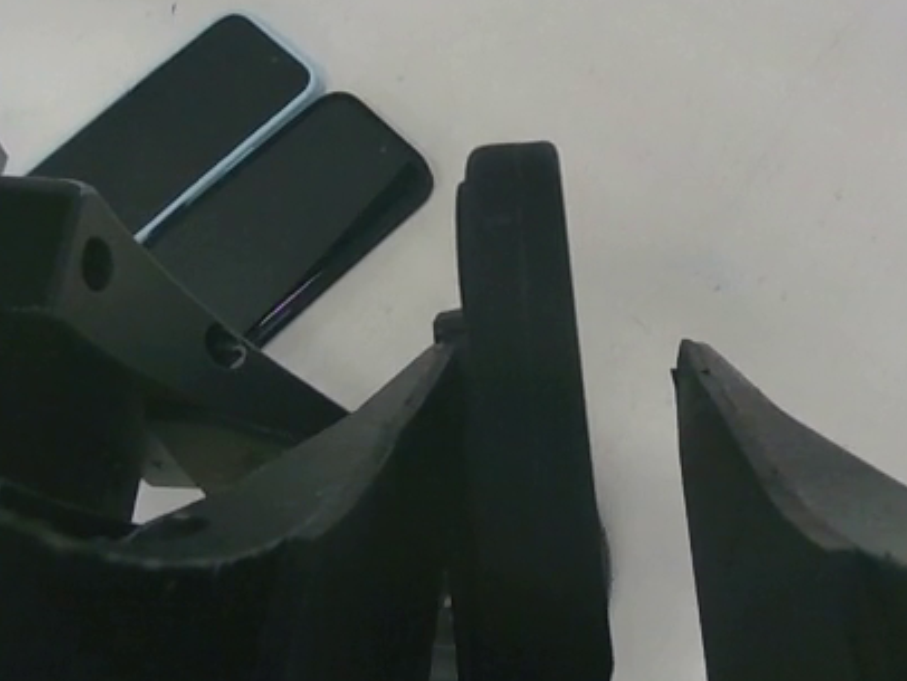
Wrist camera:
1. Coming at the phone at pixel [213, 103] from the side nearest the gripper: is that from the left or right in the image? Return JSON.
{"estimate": "right"}
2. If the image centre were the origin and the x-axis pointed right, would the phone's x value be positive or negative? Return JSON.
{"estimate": "negative"}
